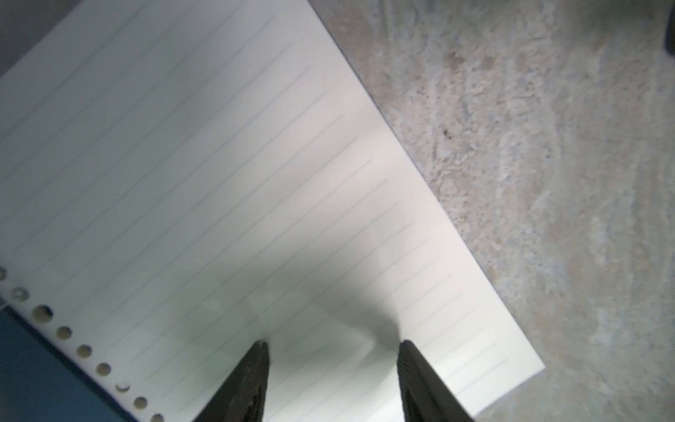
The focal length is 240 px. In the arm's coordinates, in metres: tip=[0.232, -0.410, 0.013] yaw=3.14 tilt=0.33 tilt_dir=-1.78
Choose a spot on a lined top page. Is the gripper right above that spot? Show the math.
Lined top page: pixel (221, 210)
Going straight down, the gripper lands at: (332, 336)
Offset right in the picture ~ -0.042 m
Offset up in the picture ~ 0.052 m
Picture right, in the arm's axes = (cos(yaw), sin(yaw)) = (cos(3.14), sin(3.14)) = (-1.000, 0.002)
Picture up, in the arm's axes = (-sin(yaw), cos(yaw)) = (-0.002, -1.000)
Move = offset right * picture right + offset up * picture up = -0.042 * (-1.000, 0.002) + 0.052 * (-0.002, -1.000) = (0.042, -0.052) m
Target = tip + move = (0.232, -0.410) + (0.042, -0.052) = (0.274, -0.462) m
Length of the move = sqrt(0.042**2 + (-0.052)**2) = 0.067 m
Lined up (within 0.02 m)? 0.067 >= 0.02, so no
